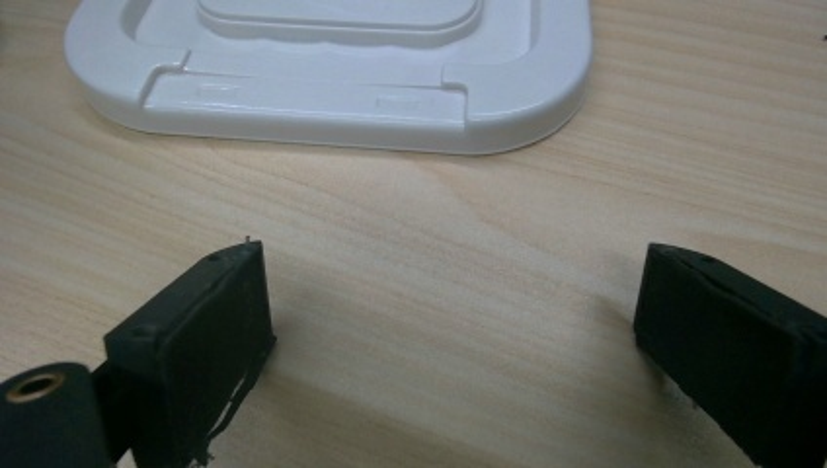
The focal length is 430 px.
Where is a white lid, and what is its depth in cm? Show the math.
Location: (424, 75)
Edge pixels: (78, 77), (586, 77)
Apparent size = 586 − 78 = 508 px
Real size ≈ 14.8 cm
Distance = focal length × real size / apparent size = 430 × 14.8 / 508 = 12.5 cm
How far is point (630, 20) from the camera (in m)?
0.153
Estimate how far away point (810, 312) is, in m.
0.061
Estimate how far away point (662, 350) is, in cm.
8.0
